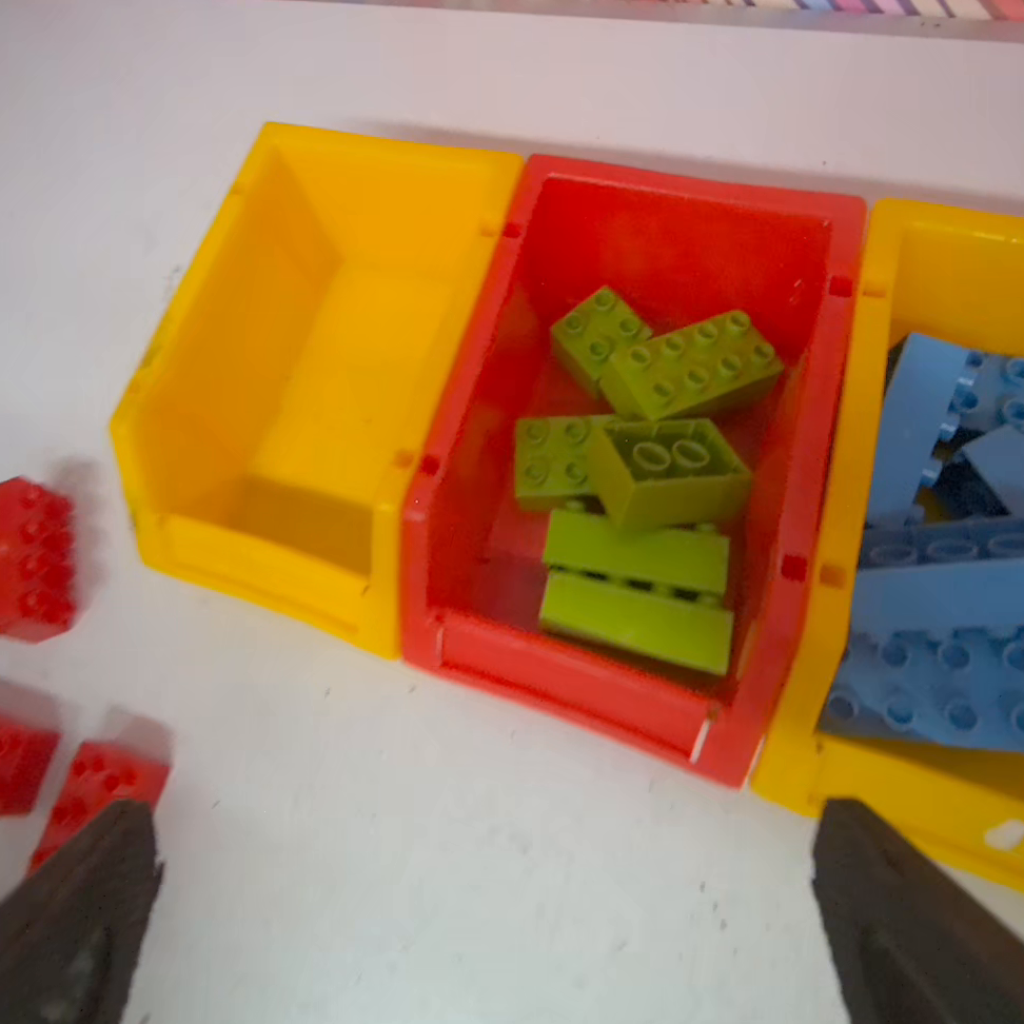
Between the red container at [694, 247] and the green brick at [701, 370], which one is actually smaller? the green brick
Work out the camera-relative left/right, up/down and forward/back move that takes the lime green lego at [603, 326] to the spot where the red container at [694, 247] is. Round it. right: 3 cm / up: 2 cm / back: 3 cm
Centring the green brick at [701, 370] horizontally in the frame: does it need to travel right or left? left
